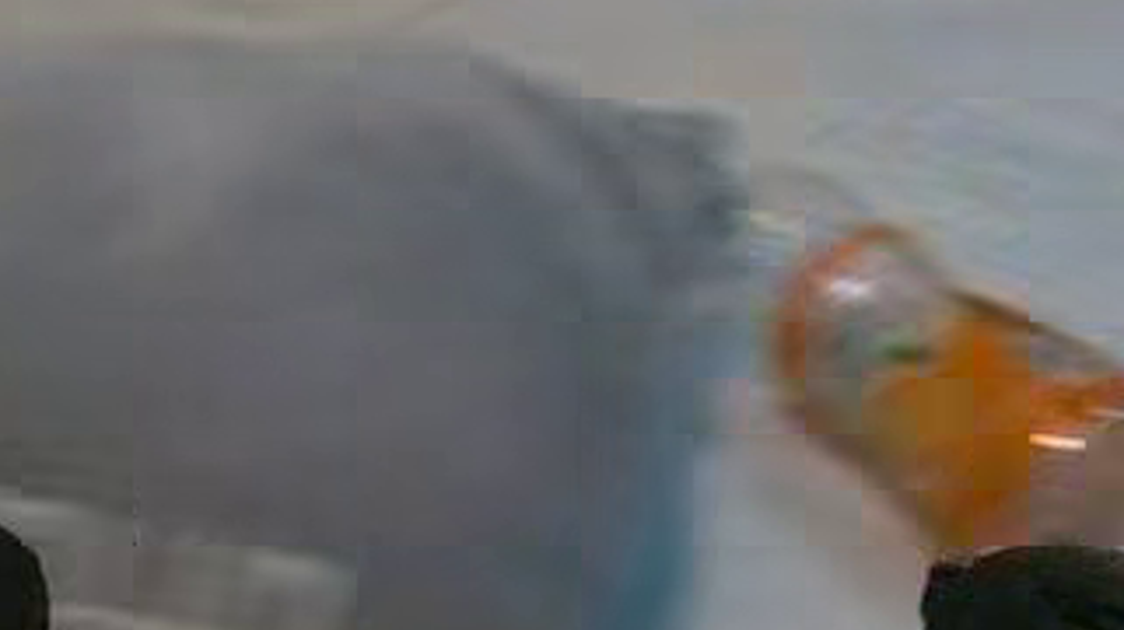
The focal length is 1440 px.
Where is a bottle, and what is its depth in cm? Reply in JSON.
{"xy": [999, 421], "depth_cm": 33.3}
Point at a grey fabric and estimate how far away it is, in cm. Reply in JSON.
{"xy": [299, 334], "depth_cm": 27.3}
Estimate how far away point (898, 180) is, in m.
0.512
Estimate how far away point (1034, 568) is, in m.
0.092
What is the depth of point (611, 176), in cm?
34.5
